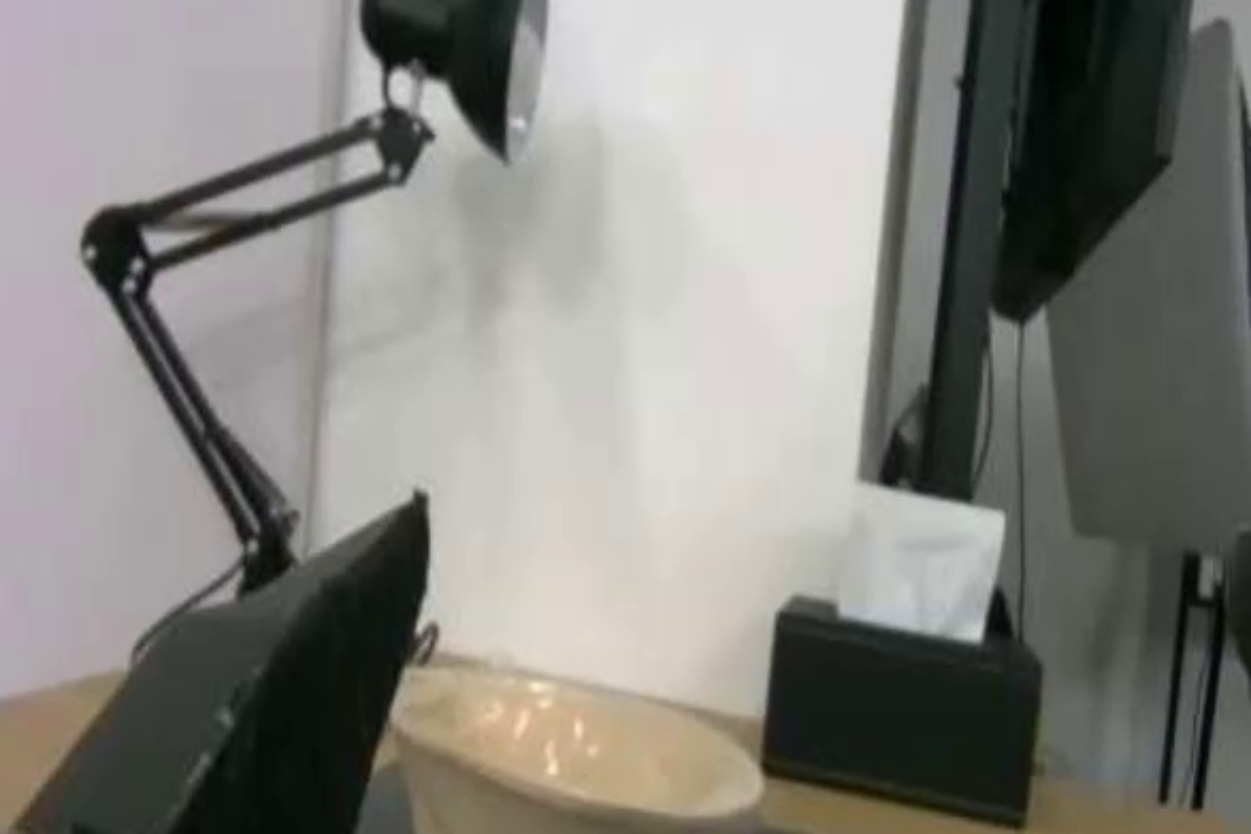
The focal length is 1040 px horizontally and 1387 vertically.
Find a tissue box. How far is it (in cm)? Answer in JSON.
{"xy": [885, 713], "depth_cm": 77.3}
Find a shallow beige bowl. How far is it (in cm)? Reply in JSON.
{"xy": [565, 803], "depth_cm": 43.4}
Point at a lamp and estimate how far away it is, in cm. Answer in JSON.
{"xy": [480, 35], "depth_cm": 79.9}
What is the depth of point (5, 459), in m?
1.045
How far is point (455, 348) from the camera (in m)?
1.000
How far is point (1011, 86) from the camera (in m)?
1.021
